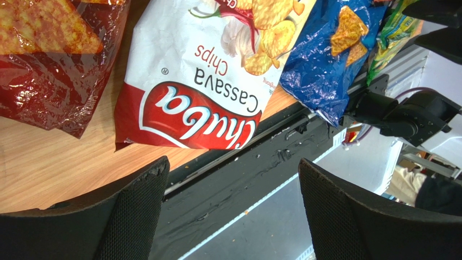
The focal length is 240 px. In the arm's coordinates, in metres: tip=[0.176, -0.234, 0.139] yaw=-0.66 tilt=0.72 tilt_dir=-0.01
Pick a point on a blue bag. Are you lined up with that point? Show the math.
Blue bag: at (316, 78)
Where the gripper would land if it went straight down: (185, 122)
Offset right in the image ~ 0.201 m
Offset up in the image ~ 0.008 m
Image right, in the arm's axes = (cos(yaw), sin(yaw)) = (cos(-0.66), sin(-0.66)) = (0.790, -0.613)
Image up, in the arm's axes = (-sin(yaw), cos(yaw)) = (0.613, 0.790)
Move = offset right * image right + offset up * image up = 0.201 * (0.790, -0.613) + 0.008 * (0.613, 0.790) = (0.164, -0.117) m
Goal = tip + move = (0.176, -0.234) + (0.164, -0.117) = (0.340, -0.351) m
Distance to move = sqrt(0.164**2 + (-0.117)**2) = 0.201 m
Lined up (within 0.02 m)? 0.201 >= 0.02, so no
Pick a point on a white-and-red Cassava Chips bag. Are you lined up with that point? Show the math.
White-and-red Cassava Chips bag: at (212, 45)
Where the gripper would land if it went straight down: (185, 122)
Offset right in the image ~ 0.031 m
Offset up in the image ~ 0.061 m
Image right, in the arm's axes = (cos(yaw), sin(yaw)) = (cos(-0.66), sin(-0.66)) = (0.790, -0.613)
Image up, in the arm's axes = (-sin(yaw), cos(yaw)) = (0.613, 0.790)
Move = offset right * image right + offset up * image up = 0.031 * (0.790, -0.613) + 0.061 * (0.613, 0.790) = (0.062, 0.029) m
Goal = tip + move = (0.176, -0.234) + (0.062, 0.029) = (0.238, -0.205) m
Distance to move = sqrt(0.062**2 + 0.029**2) = 0.068 m
Lined up (within 0.02 m)? 0.068 >= 0.02, so no
